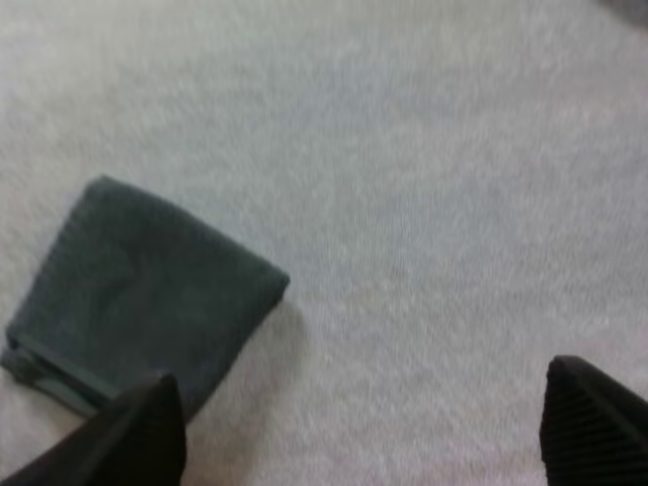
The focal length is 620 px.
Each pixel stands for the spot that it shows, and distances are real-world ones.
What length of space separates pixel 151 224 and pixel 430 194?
21.1cm

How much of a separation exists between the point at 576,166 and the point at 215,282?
300 mm

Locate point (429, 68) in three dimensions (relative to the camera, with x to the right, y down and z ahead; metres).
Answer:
(0.080, -0.160, 0.536)

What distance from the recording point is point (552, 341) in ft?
1.426

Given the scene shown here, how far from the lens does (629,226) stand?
1.563 ft

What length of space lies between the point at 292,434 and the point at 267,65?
309mm

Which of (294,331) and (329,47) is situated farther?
(329,47)

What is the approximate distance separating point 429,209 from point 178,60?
0.820 feet

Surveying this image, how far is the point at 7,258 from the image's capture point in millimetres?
447

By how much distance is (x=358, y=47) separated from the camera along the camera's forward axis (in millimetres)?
543

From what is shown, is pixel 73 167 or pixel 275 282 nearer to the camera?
pixel 275 282

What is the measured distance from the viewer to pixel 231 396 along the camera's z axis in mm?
412

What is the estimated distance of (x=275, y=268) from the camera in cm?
42.2

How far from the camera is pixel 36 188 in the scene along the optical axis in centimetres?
47.3

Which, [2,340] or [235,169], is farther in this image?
[235,169]

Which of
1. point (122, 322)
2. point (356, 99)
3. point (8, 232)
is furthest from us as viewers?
point (356, 99)

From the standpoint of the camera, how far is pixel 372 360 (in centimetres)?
42.5

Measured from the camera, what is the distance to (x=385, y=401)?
41.3 cm

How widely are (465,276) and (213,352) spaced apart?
7.48 inches

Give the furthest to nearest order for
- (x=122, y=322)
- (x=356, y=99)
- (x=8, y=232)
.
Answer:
(x=356, y=99), (x=8, y=232), (x=122, y=322)

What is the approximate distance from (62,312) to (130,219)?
7.5 cm

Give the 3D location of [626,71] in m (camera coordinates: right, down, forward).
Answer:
(0.252, -0.159, 0.540)

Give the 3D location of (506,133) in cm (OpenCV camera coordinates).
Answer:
(14.0, -9.9, 51.0)
